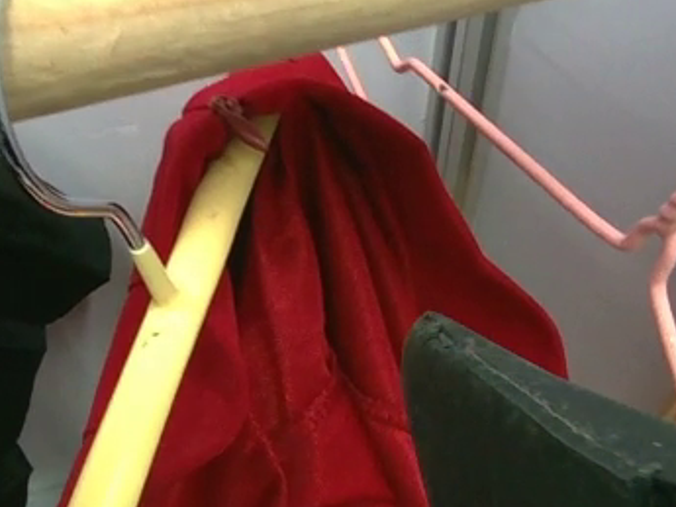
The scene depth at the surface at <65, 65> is 4 inches.
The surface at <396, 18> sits 5 inches from the camera.
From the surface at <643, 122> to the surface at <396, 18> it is 13 inches.
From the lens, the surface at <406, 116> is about 21 inches away.
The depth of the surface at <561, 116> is 19 inches.
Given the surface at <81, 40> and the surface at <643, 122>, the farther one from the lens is the surface at <643, 122>.
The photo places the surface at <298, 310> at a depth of 9 inches.
